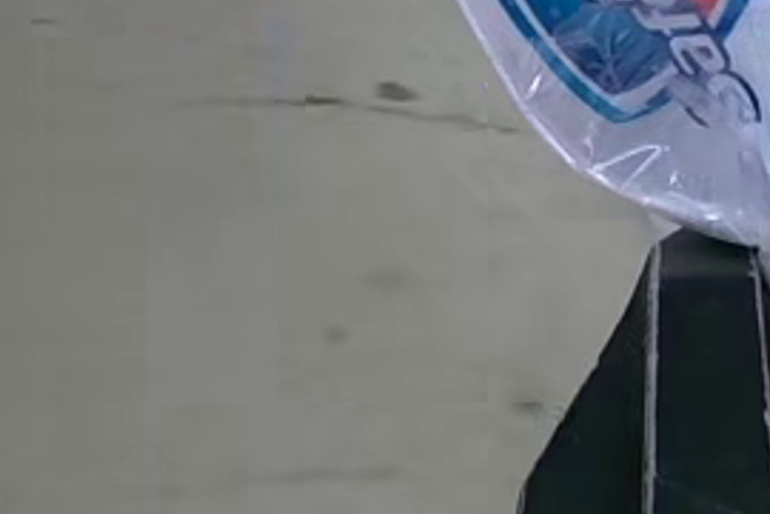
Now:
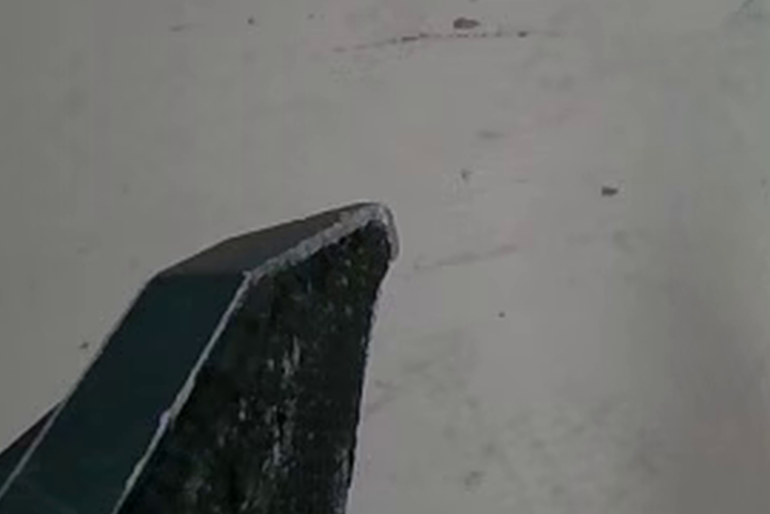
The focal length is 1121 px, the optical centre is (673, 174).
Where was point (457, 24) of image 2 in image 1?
[384, 90]
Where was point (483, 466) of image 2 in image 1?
out of view
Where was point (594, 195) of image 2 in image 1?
[505, 408]
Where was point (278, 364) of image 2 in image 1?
on the gripper
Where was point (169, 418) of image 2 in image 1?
on the gripper
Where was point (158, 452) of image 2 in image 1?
on the gripper
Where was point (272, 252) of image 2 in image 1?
on the gripper
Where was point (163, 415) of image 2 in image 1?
on the gripper
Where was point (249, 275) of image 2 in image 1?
on the gripper
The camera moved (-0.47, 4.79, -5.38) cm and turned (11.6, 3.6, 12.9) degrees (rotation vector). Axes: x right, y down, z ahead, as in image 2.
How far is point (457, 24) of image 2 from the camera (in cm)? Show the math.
Same point in image 1: (384, 90)
Lens distortion: small
Corrected for the turn = (384, 90) rotated by (-11.6, -3.6, -12.9) degrees = (318, 394)
Parallax in y = 394 − 24 = 370 px
Pixels from centre = 394 − 174 = 220 px
Depth = (focal length × move down − pixels from centre × move ahead) ÷ parallax = (1121 × 4.79 − 220 × (-5.38)) ÷ 370 = (5369.59 − (-1183.6)) ÷ 370 = 6553.19 ÷ 370 = 17.7 cm
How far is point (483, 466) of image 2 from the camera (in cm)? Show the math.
Same point in image 1: out of view, so can't triangulate
Depth ≈ 13.7 cm
